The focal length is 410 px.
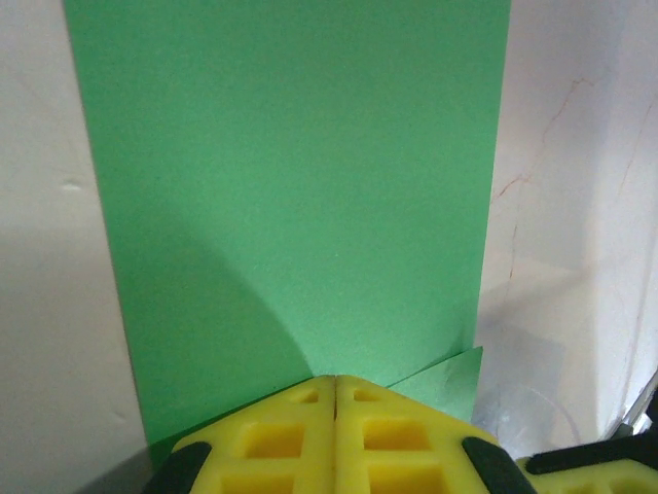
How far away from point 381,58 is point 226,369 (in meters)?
0.070

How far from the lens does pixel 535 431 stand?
21.1 centimetres

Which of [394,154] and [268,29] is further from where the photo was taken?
[394,154]

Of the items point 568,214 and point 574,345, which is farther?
point 574,345

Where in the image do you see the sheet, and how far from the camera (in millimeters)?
(299, 197), 78 millimeters

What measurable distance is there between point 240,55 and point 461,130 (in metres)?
0.067

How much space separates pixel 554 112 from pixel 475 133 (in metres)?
0.055

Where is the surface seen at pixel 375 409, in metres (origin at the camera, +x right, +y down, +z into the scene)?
(0.008, 0.030, 0.074)

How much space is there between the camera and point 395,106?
0.090m

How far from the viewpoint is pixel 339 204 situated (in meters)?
0.085

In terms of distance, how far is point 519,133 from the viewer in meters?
0.132

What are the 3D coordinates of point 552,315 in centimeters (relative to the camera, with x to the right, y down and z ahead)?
(10.6, 3.3, 19.1)

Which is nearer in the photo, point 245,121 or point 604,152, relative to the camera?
point 245,121

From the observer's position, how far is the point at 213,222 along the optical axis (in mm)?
67

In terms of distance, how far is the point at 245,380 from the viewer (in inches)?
3.08

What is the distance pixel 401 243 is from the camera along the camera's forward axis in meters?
0.102

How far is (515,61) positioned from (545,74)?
22 mm

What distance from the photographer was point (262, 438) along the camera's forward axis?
0.072m
